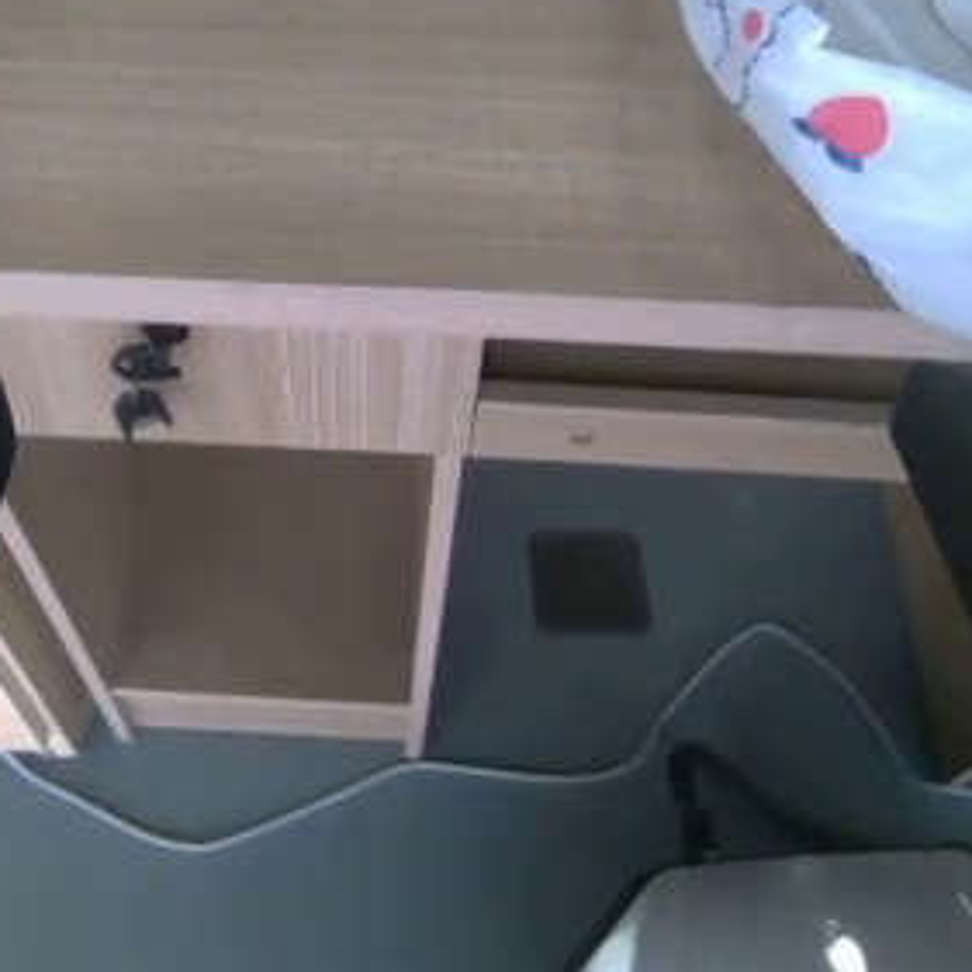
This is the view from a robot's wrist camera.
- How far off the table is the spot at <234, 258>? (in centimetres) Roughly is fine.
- ~0 centimeters.
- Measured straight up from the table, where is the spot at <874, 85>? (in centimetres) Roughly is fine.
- ~10 centimeters.
